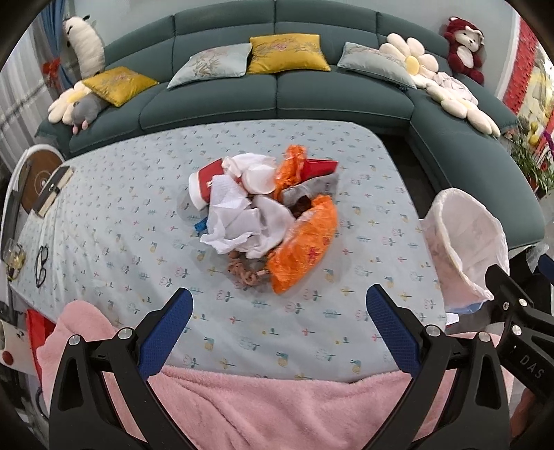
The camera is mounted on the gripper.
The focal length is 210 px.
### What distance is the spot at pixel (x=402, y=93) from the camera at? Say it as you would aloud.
Eighty-three centimetres

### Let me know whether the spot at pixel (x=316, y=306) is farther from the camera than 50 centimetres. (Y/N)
N

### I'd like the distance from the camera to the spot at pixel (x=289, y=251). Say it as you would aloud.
Twenty-five centimetres

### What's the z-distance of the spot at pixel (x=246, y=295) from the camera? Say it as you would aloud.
Twenty-eight centimetres

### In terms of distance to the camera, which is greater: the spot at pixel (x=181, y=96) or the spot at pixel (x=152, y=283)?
The spot at pixel (x=181, y=96)

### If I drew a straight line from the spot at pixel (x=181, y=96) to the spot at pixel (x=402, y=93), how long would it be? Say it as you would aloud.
One hundred thirteen centimetres

